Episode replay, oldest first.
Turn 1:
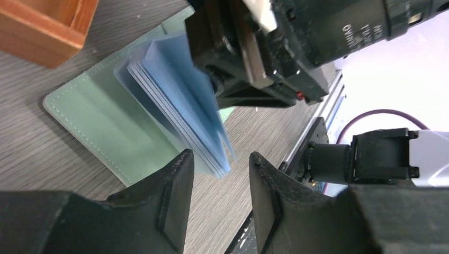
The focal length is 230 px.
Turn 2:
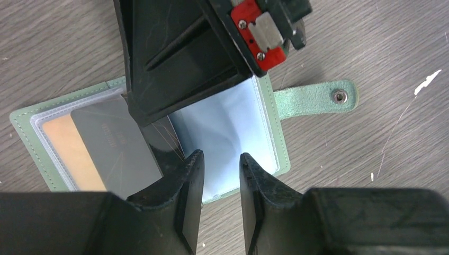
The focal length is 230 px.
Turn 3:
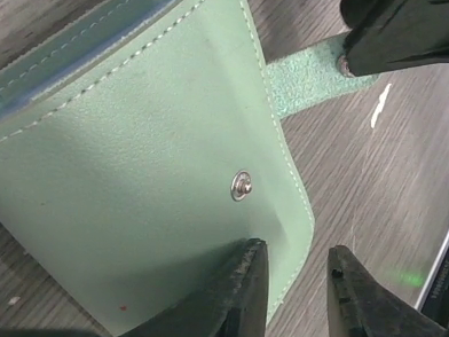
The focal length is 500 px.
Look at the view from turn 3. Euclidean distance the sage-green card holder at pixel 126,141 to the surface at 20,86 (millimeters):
28
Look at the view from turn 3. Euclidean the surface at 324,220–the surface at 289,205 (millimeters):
74
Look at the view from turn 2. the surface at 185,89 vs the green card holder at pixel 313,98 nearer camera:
surface at 185,89
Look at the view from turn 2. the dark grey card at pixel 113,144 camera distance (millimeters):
138
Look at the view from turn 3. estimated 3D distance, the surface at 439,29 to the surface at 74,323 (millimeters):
134
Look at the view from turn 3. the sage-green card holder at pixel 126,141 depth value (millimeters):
106
